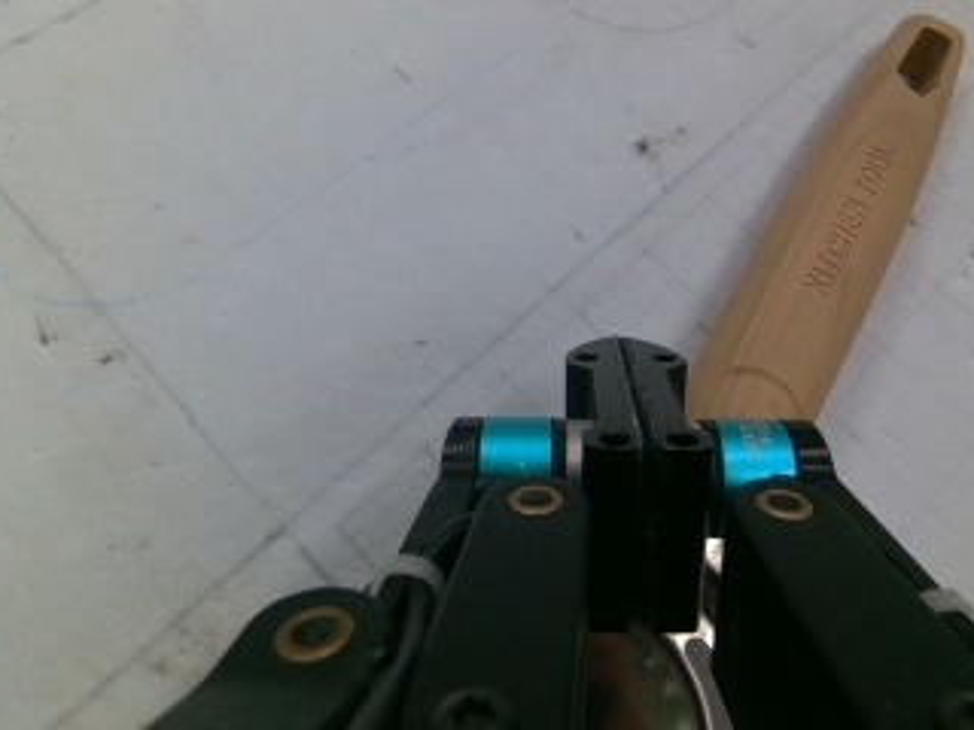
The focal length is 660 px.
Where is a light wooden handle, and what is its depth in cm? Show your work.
Position in the image: (841, 229)
Endpoints: (784, 202), (891, 255)
Apparent size = √((891 − 784)² + (255 − 202)²) = 119 px
Physical size ≈ 2.3 cm
Depth = focal length × physical size ÷ apparent size = 660 × 2.3 ÷ 119 = 12.8 cm
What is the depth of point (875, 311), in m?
0.133
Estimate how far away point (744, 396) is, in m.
0.106
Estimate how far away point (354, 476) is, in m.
0.116
